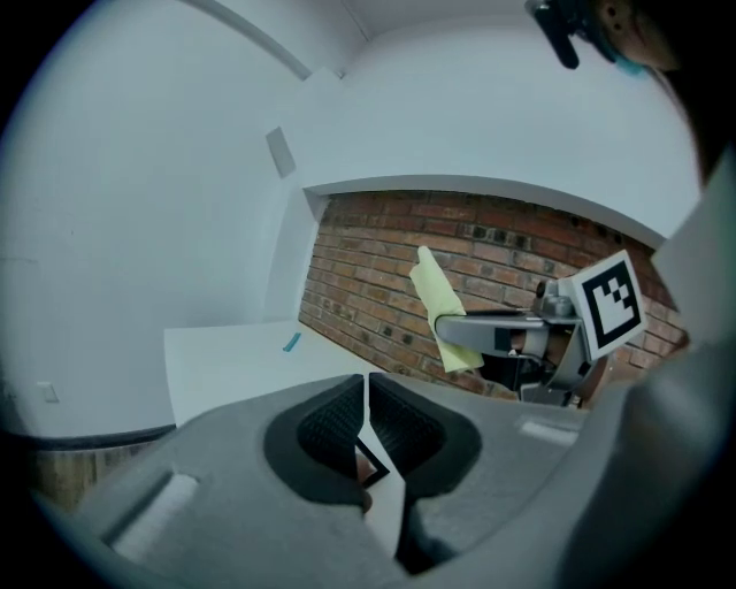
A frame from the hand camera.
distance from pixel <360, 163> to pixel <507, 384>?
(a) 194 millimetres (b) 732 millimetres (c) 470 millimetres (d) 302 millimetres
b
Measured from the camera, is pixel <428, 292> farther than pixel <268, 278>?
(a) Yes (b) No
b
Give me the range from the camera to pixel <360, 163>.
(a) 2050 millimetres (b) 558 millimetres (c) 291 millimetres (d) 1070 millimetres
b
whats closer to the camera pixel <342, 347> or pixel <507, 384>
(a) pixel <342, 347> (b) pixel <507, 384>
b
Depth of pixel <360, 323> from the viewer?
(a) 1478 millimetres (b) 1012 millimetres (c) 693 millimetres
c
